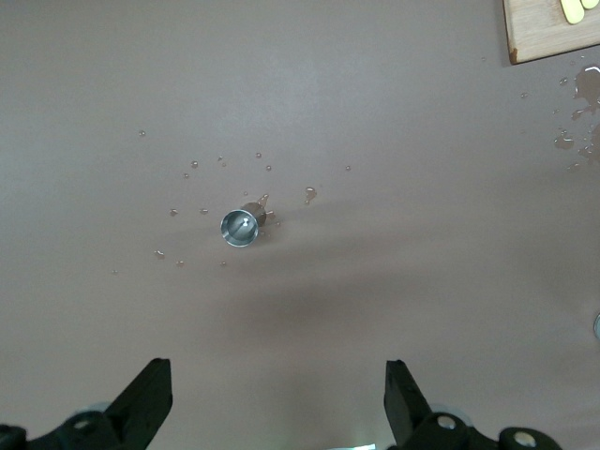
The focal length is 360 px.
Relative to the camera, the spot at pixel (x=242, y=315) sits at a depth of 0.61 m.
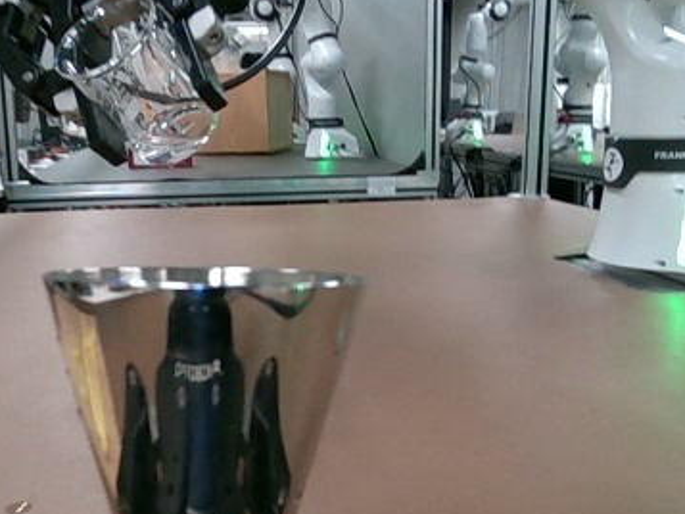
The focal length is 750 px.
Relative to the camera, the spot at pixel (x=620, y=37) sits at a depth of 0.79 m.
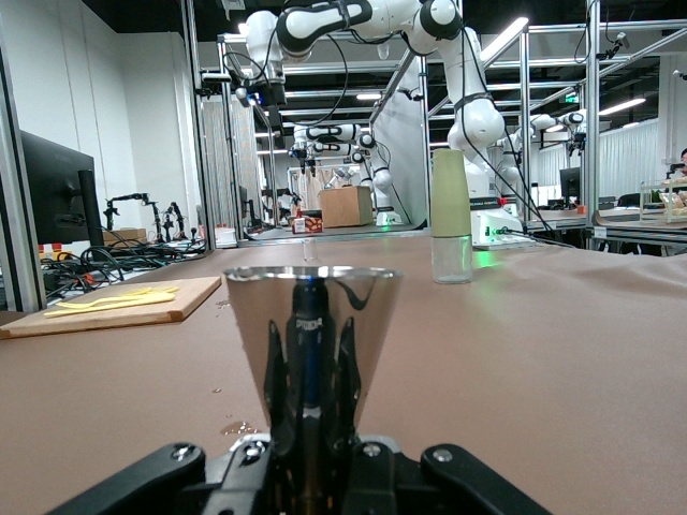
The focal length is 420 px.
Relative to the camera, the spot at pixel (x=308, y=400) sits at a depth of 0.10 m.
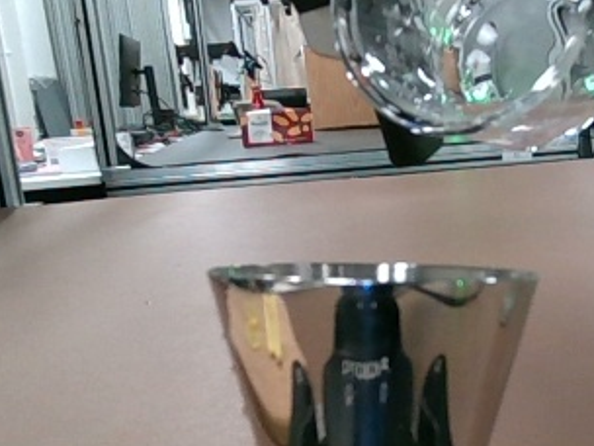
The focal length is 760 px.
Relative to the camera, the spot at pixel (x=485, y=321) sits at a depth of 0.10 m.
